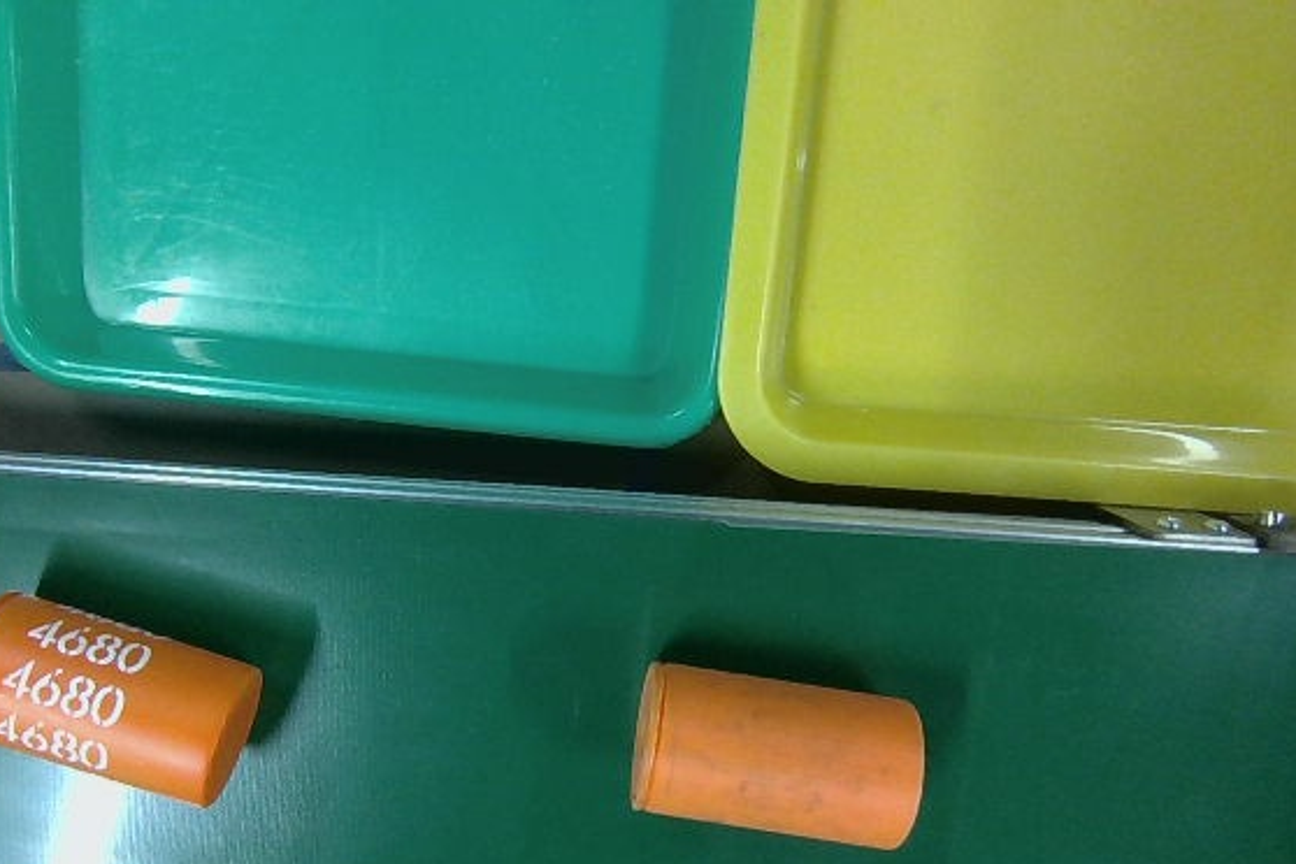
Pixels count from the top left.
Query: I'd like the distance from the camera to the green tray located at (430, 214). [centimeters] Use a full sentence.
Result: Measured from the camera, the green tray located at (430, 214) is 37.2 cm away.
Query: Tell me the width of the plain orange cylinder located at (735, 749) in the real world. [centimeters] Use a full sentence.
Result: The plain orange cylinder located at (735, 749) is approximately 4.4 cm in width.
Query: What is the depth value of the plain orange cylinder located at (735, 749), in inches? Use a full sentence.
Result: The plain orange cylinder located at (735, 749) has a depth from the camera of 12.5 in.
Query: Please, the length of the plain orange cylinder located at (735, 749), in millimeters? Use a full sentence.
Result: The length of the plain orange cylinder located at (735, 749) is about 84 mm.
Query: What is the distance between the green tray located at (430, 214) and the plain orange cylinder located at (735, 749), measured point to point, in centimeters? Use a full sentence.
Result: Measured in 3D, the distance from the green tray located at (430, 214) to the plain orange cylinder located at (735, 749) is 20.6 cm.
